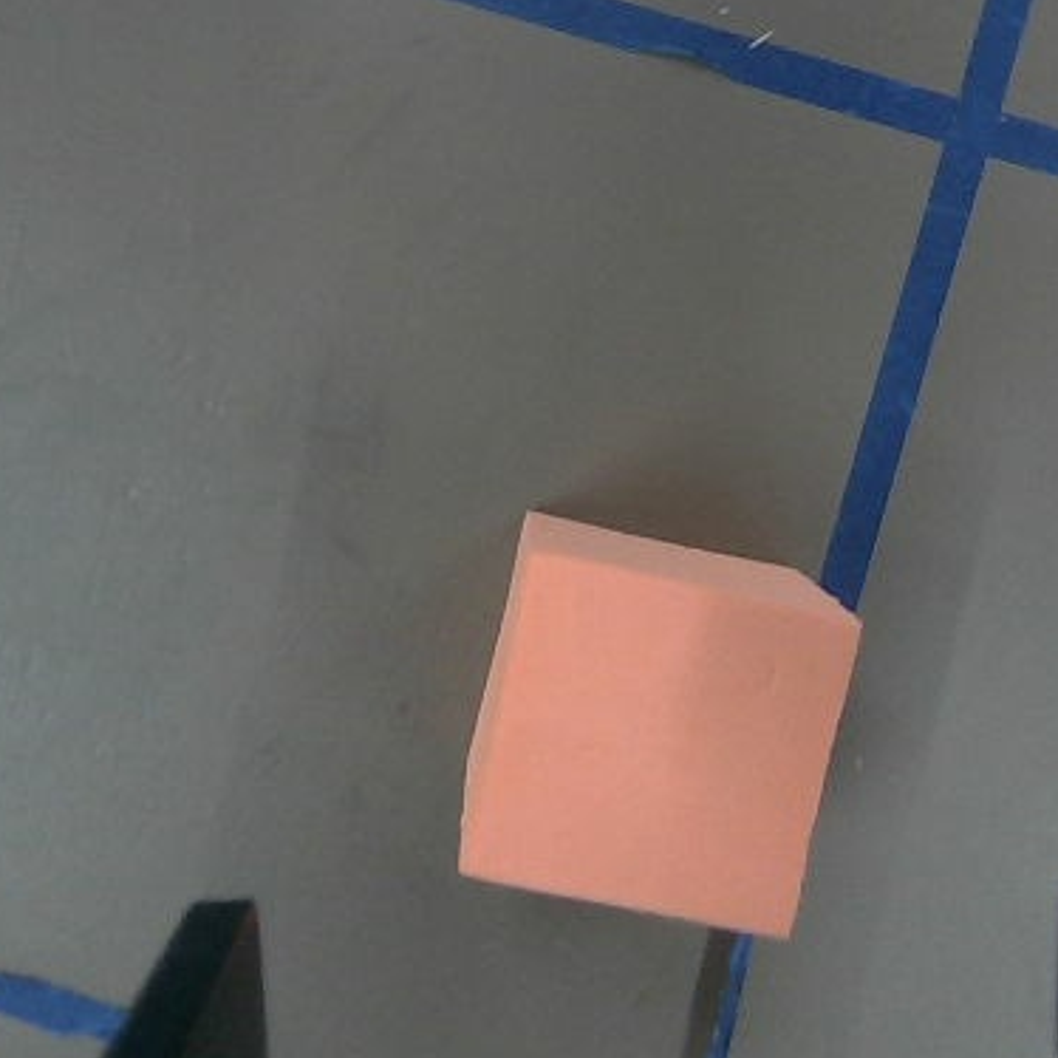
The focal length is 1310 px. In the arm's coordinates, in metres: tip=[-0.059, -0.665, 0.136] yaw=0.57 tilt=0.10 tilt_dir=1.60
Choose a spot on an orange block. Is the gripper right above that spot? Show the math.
Orange block: pixel (671, 680)
Going straight down, the gripper lands at: (605, 772)
Offset right in the image ≈ 0.012 m
Offset up in the image ≈ 0.016 m
Image right, in the arm's axes = (cos(yaw), sin(yaw)) = (cos(0.57), sin(0.57)) = (0.842, 0.540)
Image up, in the arm's axes = (-sin(yaw), cos(yaw)) = (-0.540, 0.842)
Move = offset right × image right + offset up × image up = 0.012 × (0.842, 0.540) + 0.016 × (-0.540, 0.842) = (0.001, 0.020) m
Goal = tip + move = (-0.059, -0.665) + (0.001, 0.020) = (-0.058, -0.645) m
Distance to move = √(0.001² + 0.020²) = 0.02002 m
Lined up (within 0.02 m)? 0.02002 ≥ 0.02, so no
